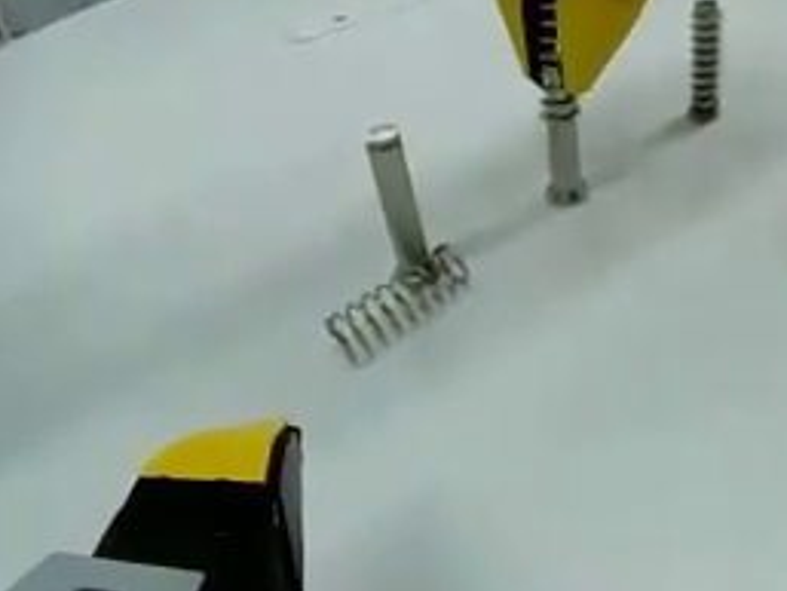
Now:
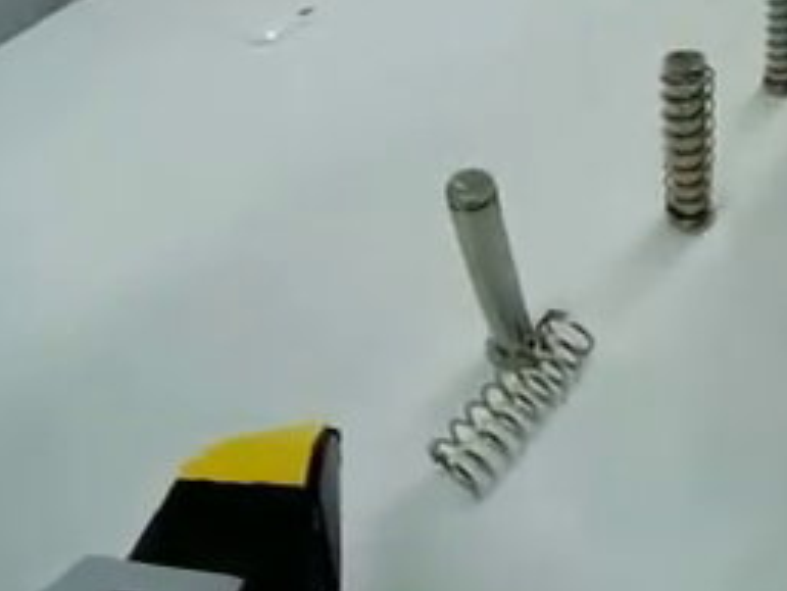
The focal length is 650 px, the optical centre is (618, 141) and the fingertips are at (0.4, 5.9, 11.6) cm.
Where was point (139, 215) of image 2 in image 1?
[172, 163]
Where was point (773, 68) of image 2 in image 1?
[698, 97]
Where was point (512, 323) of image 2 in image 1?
[411, 247]
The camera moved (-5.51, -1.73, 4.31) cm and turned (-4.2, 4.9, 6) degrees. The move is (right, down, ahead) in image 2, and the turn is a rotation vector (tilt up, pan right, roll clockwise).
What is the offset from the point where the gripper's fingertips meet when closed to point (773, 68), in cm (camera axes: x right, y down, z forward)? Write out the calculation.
In image 1: (698, 97)
Lens distortion: small
Without the rotation = (698, 97) rotated by (4.2, -4.9, -6) degrees = (635, 44)
Disparity in x = 635 - 773 = -138 px
Pixels from centre = 635 - 618 = 17 px
Depth = (focal length · move right - pixels from centre · move ahead) / disparity = (650 · (-5.51) - 17 · 4.31) / (-138) = (-3581.5 - 73.27) / (-138) = -3654.77 / (-138) = 26.5 cm
Right of the camera ≈ 6.5 cm
Down from the camera ≈ -3.0 cm
From the fingertips = (right, down, depth) - fingertips = (6.5, -3.0, 26.5) - (0.4, 5.9, 11.6) = (6.1, -8.9, 14.9) cm
Would closing now pinch that exact spot? no
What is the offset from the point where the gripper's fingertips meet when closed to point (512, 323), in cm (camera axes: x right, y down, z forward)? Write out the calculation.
In image 1: (411, 247)
Lens distortion: small
Without the rotation = (411, 247) rotated by (4.2, -4.9, -6) degrees = (361, 225)
Disparity in x = 361 - 512 = -151 px
Pixels from centre = 361 - 618 = -257 px
Depth = (focal length · move right - pixels from centre · move ahead) / disparity = (650 · (-5.51) - (-257) · 4.31) / (-151) = (-3581.5 - (-1107.67)) / (-151) = -2473.83 / (-151) = 16.4 cm
Right of the camera ≈ -2.8 cm
Down from the camera ≈ 4.8 cm
From the fingertips = (right, down, depth) - fingertips = (-2.8, 4.8, 16.4) - (0.4, 5.9, 11.6) = (-3.2, -1.1, 4.8) cm
Would closing now pinch that exact spot? no
